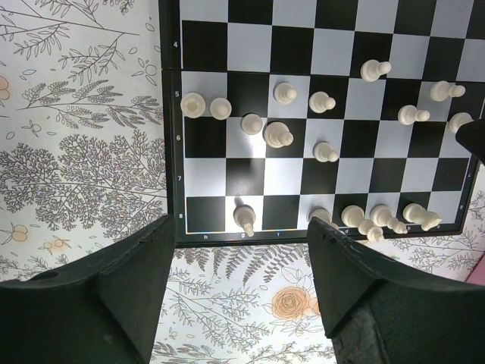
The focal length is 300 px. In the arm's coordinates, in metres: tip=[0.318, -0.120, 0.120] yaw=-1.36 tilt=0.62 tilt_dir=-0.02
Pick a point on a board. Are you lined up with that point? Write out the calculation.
Board: at (231, 49)
Going straight down, the gripper lands at: (222, 178)
Error right in the image ≈ 0.007 m
Error up in the image ≈ 0.096 m
Image right, in the arm's axes = (cos(yaw), sin(yaw)) = (cos(-1.36), sin(-1.36)) = (0.209, -0.978)
Image up, in the arm's axes = (-sin(yaw), cos(yaw)) = (0.978, 0.209)
Move = error right × image right + error up × image up = 0.007 × (0.209, -0.978) + 0.096 × (0.978, 0.209) = (0.095, 0.013) m
New position = tip + move = (0.318, -0.120) + (0.095, 0.013) = (0.413, -0.107) m
Length of the move = √(0.095² + 0.013²) = 0.096 m
Lined up (within 0.02 m)? 0.096 ≥ 0.02, so no
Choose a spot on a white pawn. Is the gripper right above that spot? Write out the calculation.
White pawn: at (442, 90)
Going straight down, the gripper lands at: (222, 178)
Error right in the image ≈ 0.177 m
Error up in the image ≈ 0.071 m
Image right, in the arm's axes = (cos(yaw), sin(yaw)) = (cos(-1.36), sin(-1.36)) = (0.209, -0.978)
Image up, in the arm's axes = (-sin(yaw), cos(yaw)) = (0.978, 0.209)
Move = error right × image right + error up × image up = 0.177 × (0.209, -0.978) + 0.071 × (0.978, 0.209) = (0.106, -0.158) m
New position = tip + move = (0.318, -0.120) + (0.106, -0.158) = (0.424, -0.278) m
Length of the move = √(0.106² + (-0.158)²) = 0.190 m
Lined up (within 0.02 m)? 0.190 ≥ 0.02, so no
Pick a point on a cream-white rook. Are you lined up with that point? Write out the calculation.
Cream-white rook: at (414, 214)
Going straight down, the gripper lands at: (222, 178)
Error right in the image ≈ 0.170 m
Error up in the image ≈ -0.035 m
Image right, in the arm's axes = (cos(yaw), sin(yaw)) = (cos(-1.36), sin(-1.36)) = (0.209, -0.978)
Image up, in the arm's axes = (-sin(yaw), cos(yaw)) = (0.978, 0.209)
Move = error right × image right + error up × image up = 0.170 × (0.209, -0.978) + (-0.035) × (0.978, 0.209) = (0.001, -0.174) m
New position = tip + move = (0.318, -0.120) + (0.001, -0.174) = (0.319, -0.294) m
Length of the move = √(0.001² + (-0.174)²) = 0.174 m
Lined up (within 0.02 m)? 0.174 ≥ 0.02, so no
